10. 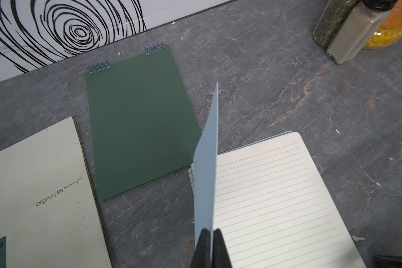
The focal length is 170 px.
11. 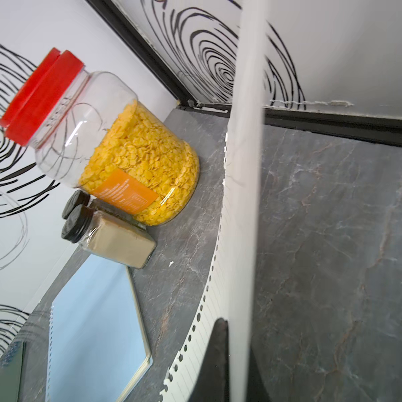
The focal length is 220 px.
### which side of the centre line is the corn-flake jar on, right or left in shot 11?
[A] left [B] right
A

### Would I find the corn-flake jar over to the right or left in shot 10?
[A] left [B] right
B

